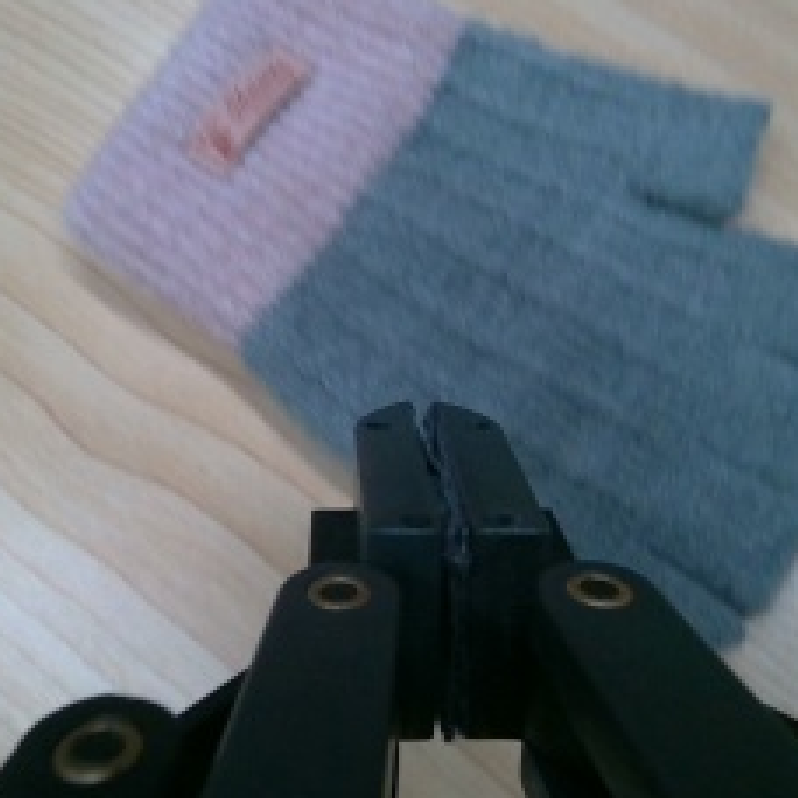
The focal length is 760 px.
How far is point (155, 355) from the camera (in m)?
0.15
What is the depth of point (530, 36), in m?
0.17
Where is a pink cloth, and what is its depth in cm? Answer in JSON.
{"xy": [215, 236], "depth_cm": 14.3}
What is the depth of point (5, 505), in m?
0.15
